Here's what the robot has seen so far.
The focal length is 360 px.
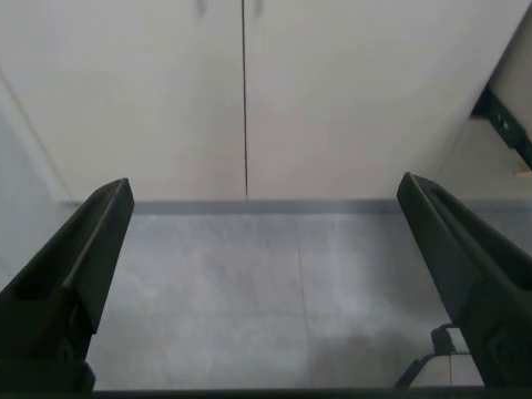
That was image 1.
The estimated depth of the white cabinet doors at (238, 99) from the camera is 64.4cm.
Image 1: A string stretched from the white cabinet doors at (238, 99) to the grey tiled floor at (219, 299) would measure 45.3cm.
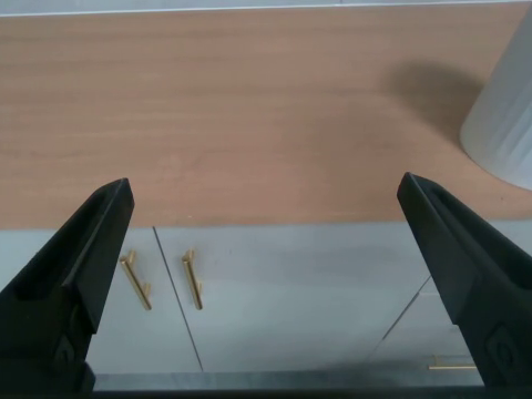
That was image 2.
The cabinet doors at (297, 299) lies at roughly 62.5cm from the camera.
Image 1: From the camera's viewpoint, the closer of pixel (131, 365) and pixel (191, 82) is pixel (191, 82).
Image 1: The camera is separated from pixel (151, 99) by 63.5cm.
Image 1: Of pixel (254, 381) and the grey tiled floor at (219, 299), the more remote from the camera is the grey tiled floor at (219, 299).
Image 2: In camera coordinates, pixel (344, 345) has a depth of 87.7cm.
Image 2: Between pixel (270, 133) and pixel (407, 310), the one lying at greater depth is pixel (407, 310).
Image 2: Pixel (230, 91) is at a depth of 58.0cm.
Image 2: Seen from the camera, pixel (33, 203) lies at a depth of 40.6cm.
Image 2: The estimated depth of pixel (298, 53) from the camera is 67.7cm.
